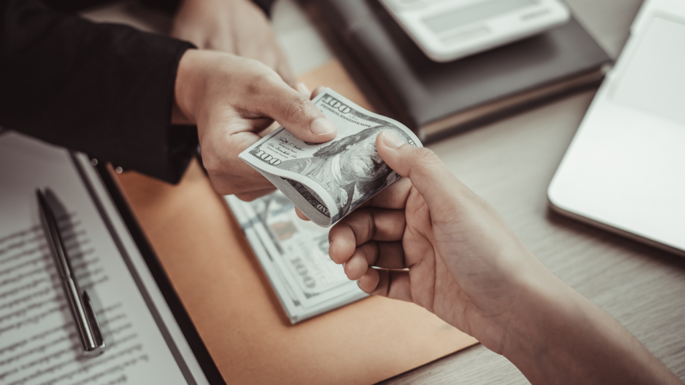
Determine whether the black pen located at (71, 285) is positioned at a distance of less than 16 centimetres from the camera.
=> No
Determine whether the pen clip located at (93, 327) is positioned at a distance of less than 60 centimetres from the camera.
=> Yes
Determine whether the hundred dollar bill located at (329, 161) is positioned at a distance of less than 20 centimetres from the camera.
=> No
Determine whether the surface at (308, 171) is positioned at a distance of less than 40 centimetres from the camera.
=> Yes
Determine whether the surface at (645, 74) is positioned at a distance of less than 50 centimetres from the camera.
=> Yes
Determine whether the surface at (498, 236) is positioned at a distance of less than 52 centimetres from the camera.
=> Yes
